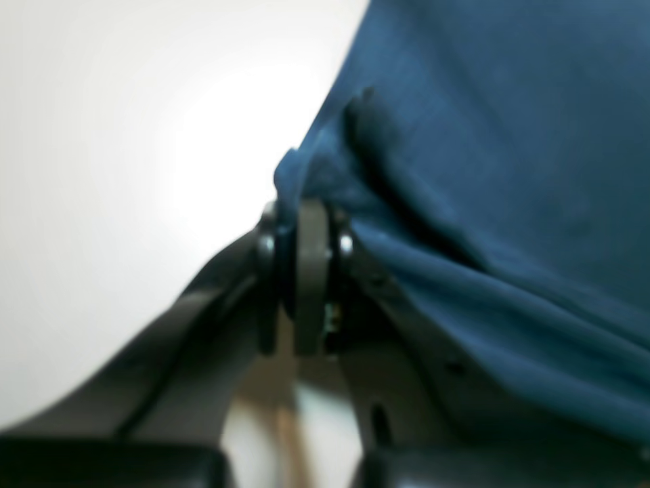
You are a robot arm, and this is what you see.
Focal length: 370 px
Measured from the camera, the T-shirt at pixel x=531, y=203 is 0.168 m away.
The spot at pixel x=292, y=379 lies at a distance from the T-shirt at pixel x=531, y=203 of about 0.127 m.
In the real scene, the spot at pixel x=536, y=348 and the spot at pixel x=472, y=93 are separated by 0.114 m, point to point.
